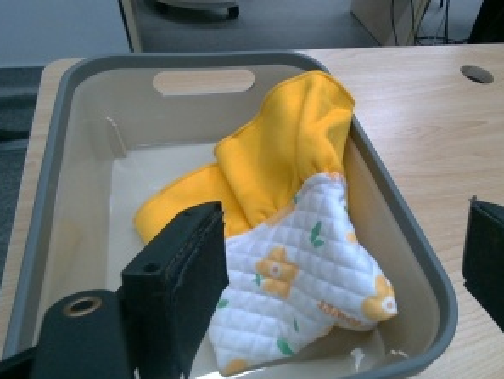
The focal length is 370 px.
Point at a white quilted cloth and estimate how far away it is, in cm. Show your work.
Position in the image: (308, 284)
Edge pixels: (268, 219), (309, 341)
Size in the image = sqrt((309 - 268)^2 + (341 - 219)^2) = 129 px
Actual size ≈ 8.0 cm
Depth = focal length * actual size / size in the image = 370 * 8.0 / 129 = 22.9 cm
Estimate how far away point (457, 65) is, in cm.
53.7
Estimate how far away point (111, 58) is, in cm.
27.4
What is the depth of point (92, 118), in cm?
27.9
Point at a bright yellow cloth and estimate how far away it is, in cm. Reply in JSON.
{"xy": [285, 148], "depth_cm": 23.6}
